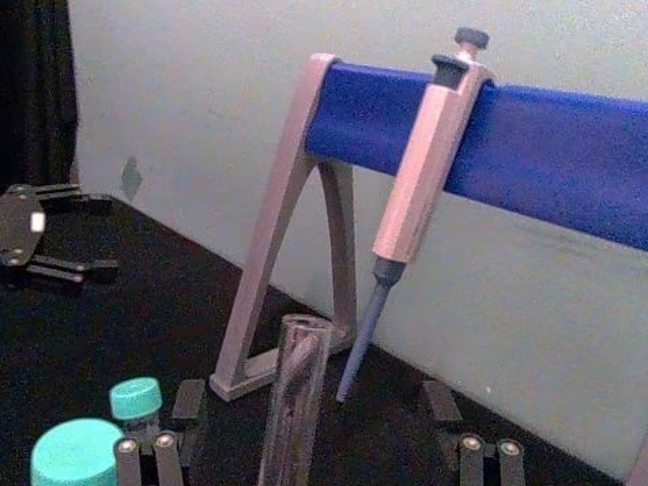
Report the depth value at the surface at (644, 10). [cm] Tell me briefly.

About 34.5 cm from the camera.

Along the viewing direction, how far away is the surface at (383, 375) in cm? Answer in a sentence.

The surface at (383, 375) sits about 49.3 cm away.

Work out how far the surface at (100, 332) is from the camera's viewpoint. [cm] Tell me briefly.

Estimated at 49.8 cm.

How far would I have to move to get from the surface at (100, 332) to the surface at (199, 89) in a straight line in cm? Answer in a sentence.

I'd say 33.6 cm.

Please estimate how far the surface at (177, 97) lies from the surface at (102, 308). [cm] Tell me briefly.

approx 31.3 cm

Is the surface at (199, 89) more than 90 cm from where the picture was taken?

no

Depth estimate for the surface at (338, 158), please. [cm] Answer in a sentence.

The depth is 38.0 cm.

